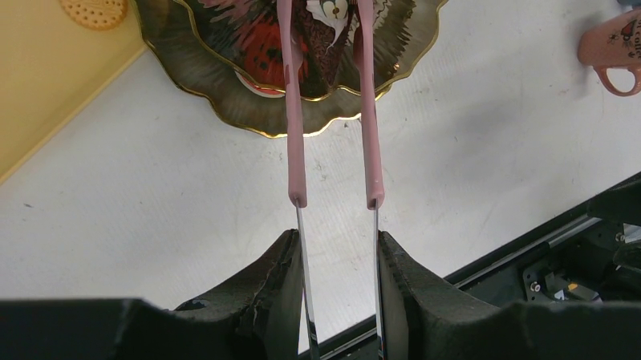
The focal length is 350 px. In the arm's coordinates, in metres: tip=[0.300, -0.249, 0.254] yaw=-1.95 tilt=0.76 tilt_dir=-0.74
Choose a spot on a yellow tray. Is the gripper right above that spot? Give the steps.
Yellow tray: pixel (62, 60)
Spot straight below the gripper: (271, 177)
Error right in the picture ≈ -0.173 m
Error up in the picture ≈ 0.105 m
Picture right, in the arm's axes = (cos(yaw), sin(yaw)) = (cos(-1.95), sin(-1.95)) = (-0.370, -0.929)
Picture up, in the arm's axes = (-sin(yaw), cos(yaw)) = (0.929, -0.370)
Move = error right × picture right + error up × picture up = -0.173 × (-0.370, -0.929) + 0.105 × (0.929, -0.370) = (0.162, 0.122) m
New position = tip + move = (0.300, -0.249) + (0.162, 0.122) = (0.462, -0.127) m
Length of the move = √(0.162² + 0.122²) = 0.203 m
Lined up (within 0.02 m)? 0.203 ≥ 0.02, so no
